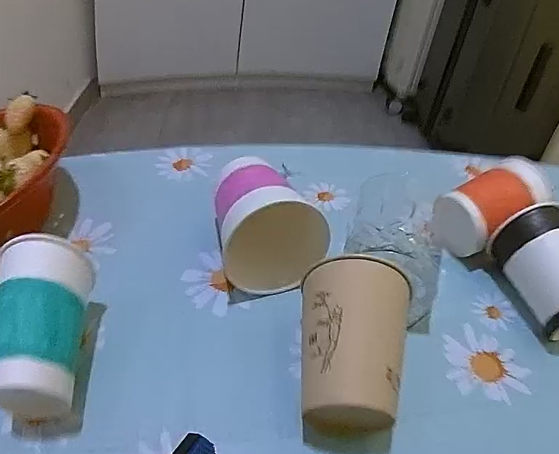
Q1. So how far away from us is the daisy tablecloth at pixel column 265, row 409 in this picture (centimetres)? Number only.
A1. 25.0

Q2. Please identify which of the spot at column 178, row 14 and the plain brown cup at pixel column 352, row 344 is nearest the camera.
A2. plain brown cup at pixel column 352, row 344

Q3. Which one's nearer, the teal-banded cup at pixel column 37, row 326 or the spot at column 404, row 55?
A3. teal-banded cup at pixel column 37, row 326

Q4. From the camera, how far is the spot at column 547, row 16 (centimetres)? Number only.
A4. 90.3

